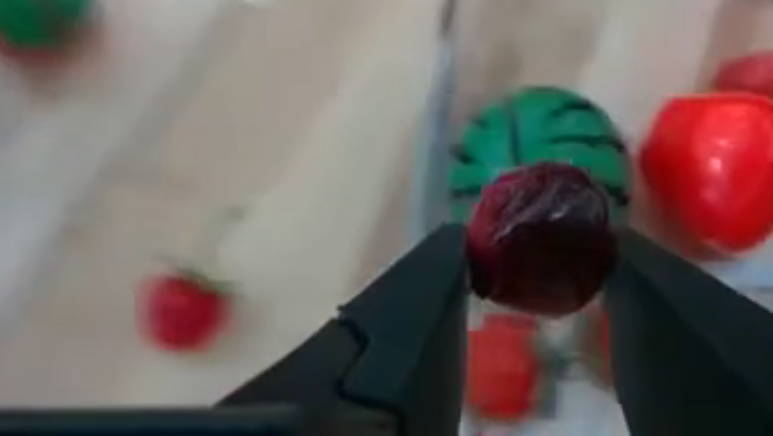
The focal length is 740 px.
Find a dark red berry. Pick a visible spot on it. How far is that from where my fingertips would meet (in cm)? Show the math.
Where the fingertips would meet: pixel (537, 257), depth: about 11.0 cm
Dark red berry: pixel (541, 238), depth: about 9.8 cm
Ahead = object depth - fingertip depth = 9.8 - 11.0 = -1.2 cm
Right of the fingertips: about 0.0 cm
Down from the fingertips: about -0.4 cm
Straight-line distance = sqrt(ahead^2 + right^2 + down^2) = sqrt((-1.2)^2 + 0.0^2 + (-0.4)^2) = 1.3 cm
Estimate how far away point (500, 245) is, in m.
0.099
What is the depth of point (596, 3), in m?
0.340
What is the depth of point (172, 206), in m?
0.269
